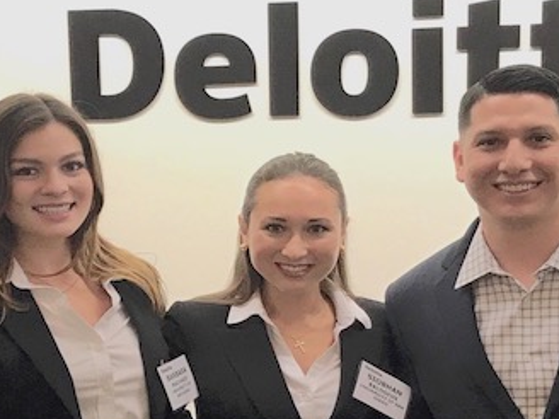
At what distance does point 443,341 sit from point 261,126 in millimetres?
1879

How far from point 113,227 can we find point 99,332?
1860 millimetres

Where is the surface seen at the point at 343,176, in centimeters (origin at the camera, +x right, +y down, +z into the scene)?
(25, -13, 425)

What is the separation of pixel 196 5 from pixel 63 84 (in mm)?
594

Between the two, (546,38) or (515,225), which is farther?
(546,38)

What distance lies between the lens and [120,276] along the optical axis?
2.60 m

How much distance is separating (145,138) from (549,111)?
208 cm

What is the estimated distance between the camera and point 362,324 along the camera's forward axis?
260 centimetres

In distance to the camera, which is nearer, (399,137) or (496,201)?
(496,201)

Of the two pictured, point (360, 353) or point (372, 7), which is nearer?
point (360, 353)

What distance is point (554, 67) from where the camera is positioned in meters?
4.17

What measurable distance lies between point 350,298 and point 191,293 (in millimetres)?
1770

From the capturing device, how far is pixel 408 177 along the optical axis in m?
4.26

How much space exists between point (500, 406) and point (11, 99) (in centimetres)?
130

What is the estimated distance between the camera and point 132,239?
4.31 meters

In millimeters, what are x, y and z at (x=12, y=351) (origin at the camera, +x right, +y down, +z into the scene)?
(-589, 314, 2360)

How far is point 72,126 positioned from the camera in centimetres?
252

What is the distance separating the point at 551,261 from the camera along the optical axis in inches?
97.1

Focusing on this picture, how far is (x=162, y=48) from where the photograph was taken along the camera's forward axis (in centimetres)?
415

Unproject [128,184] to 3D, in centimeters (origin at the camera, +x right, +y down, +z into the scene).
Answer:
(-60, -10, 425)

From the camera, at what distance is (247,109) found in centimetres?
418
